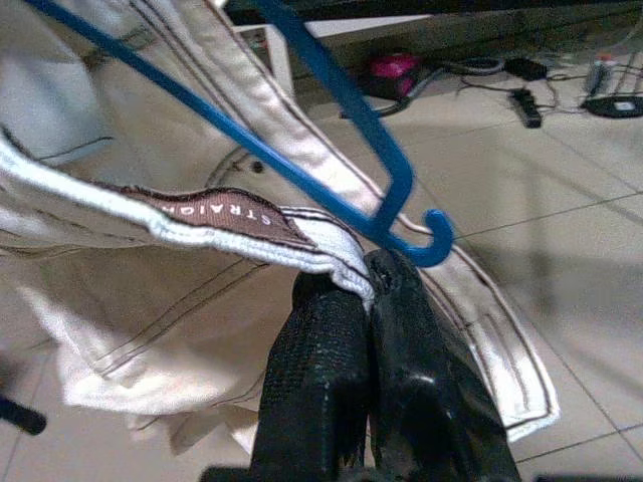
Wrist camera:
Length of the straight line joining the spot at (x=435, y=285) and the spot at (x=362, y=358)?
A) 6.7 cm
B) 10.1 cm
C) 4.5 cm
D) 15.2 cm
=> A) 6.7 cm
Tell me the distance from the viewpoint to the spot at (x=43, y=365).
A) 92.8 cm
B) 166.7 cm
C) 51.6 cm
=> A) 92.8 cm
Does the spot at (x=622, y=205) or the spot at (x=623, y=449) sit farther from the camera?
A) the spot at (x=622, y=205)
B) the spot at (x=623, y=449)
=> A) the spot at (x=622, y=205)
Let me check the distance from the spot at (x=43, y=365) to the spot at (x=585, y=392).
A) 171.5 cm
B) 251.5 cm
C) 117.0 cm
=> C) 117.0 cm
Is the spot at (x=610, y=199) or the spot at (x=362, y=358) the nearer one?
A) the spot at (x=610, y=199)
B) the spot at (x=362, y=358)
=> B) the spot at (x=362, y=358)
